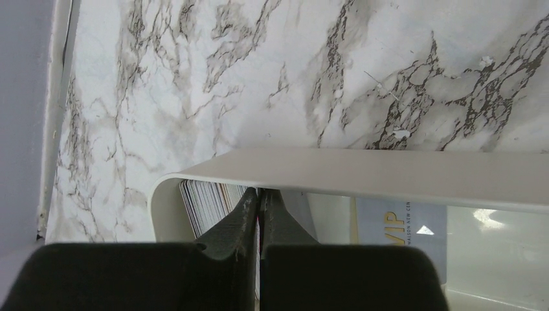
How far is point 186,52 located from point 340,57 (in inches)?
4.98

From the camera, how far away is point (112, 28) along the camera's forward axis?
25.6 centimetres

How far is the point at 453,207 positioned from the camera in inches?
6.52

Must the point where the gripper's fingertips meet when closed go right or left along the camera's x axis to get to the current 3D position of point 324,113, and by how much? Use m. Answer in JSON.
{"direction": "right", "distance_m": 0.039}

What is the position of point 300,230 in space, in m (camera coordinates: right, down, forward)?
(0.007, 0.023, 0.089)

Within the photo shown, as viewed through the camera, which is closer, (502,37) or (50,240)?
(502,37)

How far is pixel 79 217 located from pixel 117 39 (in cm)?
25.1

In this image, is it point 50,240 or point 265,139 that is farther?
point 50,240

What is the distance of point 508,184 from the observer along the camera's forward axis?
113mm

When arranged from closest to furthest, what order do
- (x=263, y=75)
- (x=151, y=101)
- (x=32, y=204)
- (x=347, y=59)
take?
(x=347, y=59), (x=263, y=75), (x=151, y=101), (x=32, y=204)

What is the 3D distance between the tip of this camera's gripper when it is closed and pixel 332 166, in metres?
0.041

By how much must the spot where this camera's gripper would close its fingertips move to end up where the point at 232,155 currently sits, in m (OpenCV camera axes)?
(-0.025, -0.021, 0.052)

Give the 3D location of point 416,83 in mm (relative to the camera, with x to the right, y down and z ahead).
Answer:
(81, -43, 162)

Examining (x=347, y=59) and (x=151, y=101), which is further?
(x=151, y=101)

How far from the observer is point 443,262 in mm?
176

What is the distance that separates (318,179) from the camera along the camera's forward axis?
5.39 inches

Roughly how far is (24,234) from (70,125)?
0.272 meters

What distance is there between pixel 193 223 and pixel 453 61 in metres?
0.192

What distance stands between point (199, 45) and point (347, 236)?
185 millimetres

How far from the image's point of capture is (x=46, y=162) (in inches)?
15.05

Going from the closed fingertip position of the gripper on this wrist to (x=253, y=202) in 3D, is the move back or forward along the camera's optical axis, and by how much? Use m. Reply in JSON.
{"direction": "back", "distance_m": 0.030}

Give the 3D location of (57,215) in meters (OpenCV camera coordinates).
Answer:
(-0.316, 0.081, 0.399)

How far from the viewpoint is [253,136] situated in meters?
0.220

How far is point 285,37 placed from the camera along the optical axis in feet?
0.617

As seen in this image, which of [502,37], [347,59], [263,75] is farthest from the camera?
[263,75]

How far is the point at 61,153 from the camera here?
35.1 cm

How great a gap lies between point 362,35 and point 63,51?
12.37 inches
